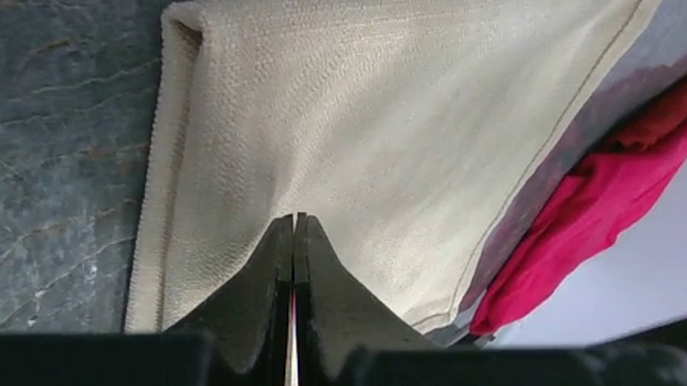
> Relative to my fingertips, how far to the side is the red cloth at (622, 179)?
Approximately 24.6 centimeters to the right.
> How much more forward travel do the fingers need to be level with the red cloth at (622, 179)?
Approximately 19.0 centimeters.
